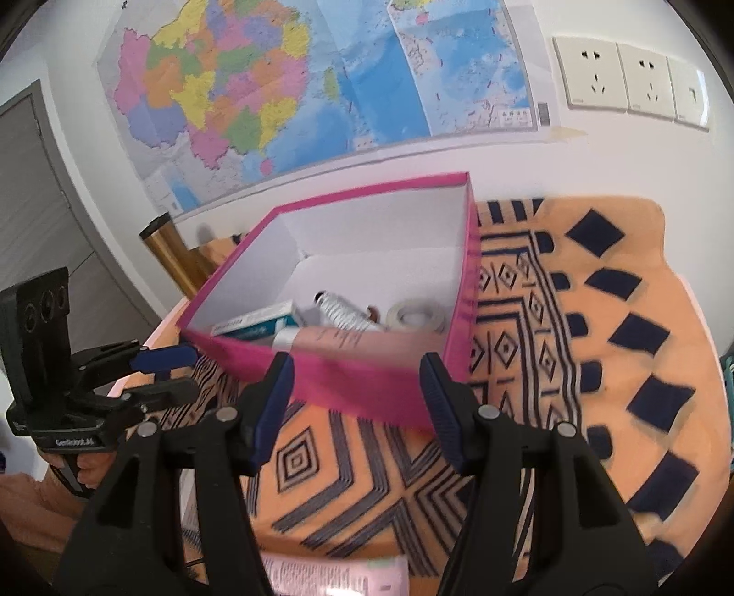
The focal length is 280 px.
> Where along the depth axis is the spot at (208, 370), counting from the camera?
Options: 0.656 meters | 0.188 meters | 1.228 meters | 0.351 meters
0.351 meters
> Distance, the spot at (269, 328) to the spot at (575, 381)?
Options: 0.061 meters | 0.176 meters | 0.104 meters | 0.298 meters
0.298 meters
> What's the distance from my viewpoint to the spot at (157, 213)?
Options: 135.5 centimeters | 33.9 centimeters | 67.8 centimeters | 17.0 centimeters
67.8 centimeters
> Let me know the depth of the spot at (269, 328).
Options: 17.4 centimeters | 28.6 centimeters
28.6 centimeters
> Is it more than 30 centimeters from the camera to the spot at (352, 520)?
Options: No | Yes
No
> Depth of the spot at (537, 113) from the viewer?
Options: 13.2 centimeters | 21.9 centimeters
21.9 centimeters
